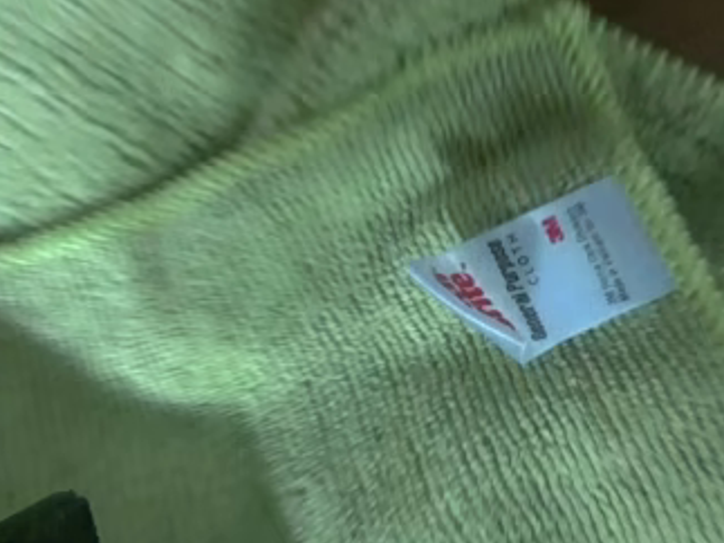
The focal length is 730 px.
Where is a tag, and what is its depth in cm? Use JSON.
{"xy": [563, 270], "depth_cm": 11.1}
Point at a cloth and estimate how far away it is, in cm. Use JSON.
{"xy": [254, 93], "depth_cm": 12.4}
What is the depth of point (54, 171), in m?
0.126
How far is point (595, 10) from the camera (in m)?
0.120
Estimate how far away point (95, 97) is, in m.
0.122
